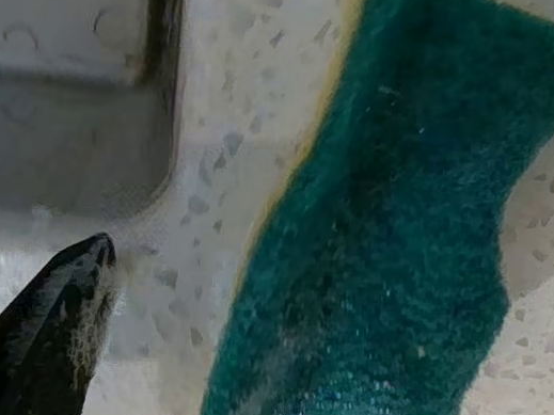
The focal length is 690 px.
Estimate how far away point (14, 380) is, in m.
0.086
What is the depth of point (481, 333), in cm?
13.3
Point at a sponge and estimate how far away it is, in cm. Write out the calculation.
Pixel: (369, 306)
Edges: (272, 208), (504, 291)
Size in pixels = √((504 - 272)² + (291 - 208)²) = 246 px
True size ≈ 4.7 cm
Depth = focal length · true size / size in pixels = 690 · 4.7 / 246 = 13.2 cm
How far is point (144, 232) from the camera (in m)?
0.130
